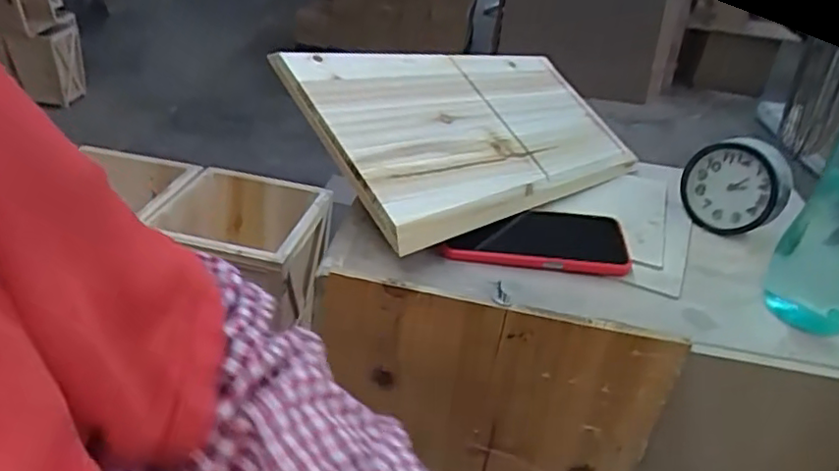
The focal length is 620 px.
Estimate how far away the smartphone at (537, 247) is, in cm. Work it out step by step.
Opposite edges: (441, 244), (632, 265)
Physical size across the view ≈ 17.5 cm
Size in pixels = √((632 - 441)² + (265 - 244)²) = 192 px
Depth = focal length · physical size / size in pixels = 620 · 17.5 / 192 = 56.5 cm
